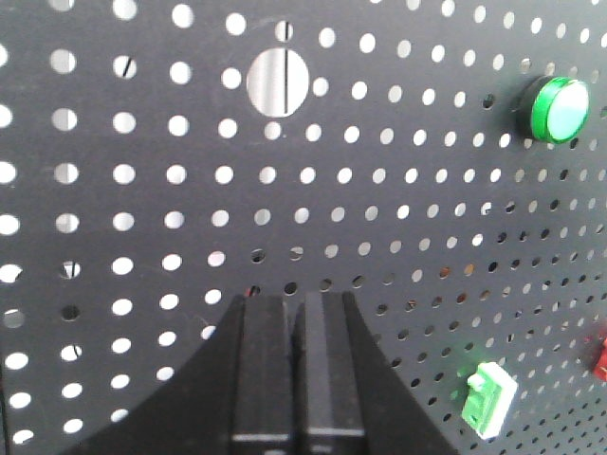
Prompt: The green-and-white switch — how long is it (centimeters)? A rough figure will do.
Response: 4

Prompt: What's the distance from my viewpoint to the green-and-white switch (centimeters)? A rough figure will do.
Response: 25

